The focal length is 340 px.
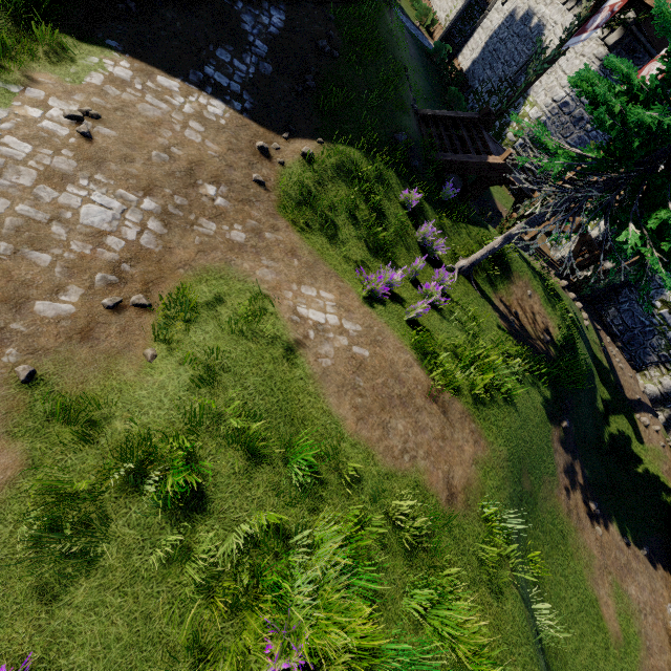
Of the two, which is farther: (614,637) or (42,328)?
(614,637)

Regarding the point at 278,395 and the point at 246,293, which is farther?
the point at 246,293

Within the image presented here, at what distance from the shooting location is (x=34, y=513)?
136 inches

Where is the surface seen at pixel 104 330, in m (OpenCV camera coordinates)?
(-3.21, -0.07, 4.66)

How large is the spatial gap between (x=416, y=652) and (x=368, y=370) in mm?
3698

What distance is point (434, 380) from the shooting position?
6.67 m

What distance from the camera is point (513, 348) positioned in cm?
914

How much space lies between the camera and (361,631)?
146 inches

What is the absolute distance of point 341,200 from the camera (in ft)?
26.9

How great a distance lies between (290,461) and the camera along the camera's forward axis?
448 centimetres

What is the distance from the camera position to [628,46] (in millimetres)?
16609

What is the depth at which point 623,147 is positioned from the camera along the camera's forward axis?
6641 mm

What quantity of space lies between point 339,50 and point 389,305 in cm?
769

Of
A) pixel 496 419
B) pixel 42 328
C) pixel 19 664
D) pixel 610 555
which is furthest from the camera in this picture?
pixel 610 555

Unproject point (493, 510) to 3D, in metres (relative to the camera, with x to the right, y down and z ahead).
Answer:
(2.66, 2.94, 5.66)

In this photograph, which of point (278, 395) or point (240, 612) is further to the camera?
point (278, 395)

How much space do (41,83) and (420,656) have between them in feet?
33.4

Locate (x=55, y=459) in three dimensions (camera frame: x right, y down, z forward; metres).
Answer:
(-2.99, 1.32, 3.58)

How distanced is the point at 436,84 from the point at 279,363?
27827 millimetres

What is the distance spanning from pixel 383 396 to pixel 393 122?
346 inches

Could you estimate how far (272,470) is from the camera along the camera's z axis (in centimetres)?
436

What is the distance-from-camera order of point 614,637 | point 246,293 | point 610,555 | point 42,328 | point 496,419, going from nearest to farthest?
1. point 42,328
2. point 246,293
3. point 496,419
4. point 614,637
5. point 610,555

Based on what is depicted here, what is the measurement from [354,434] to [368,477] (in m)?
0.63
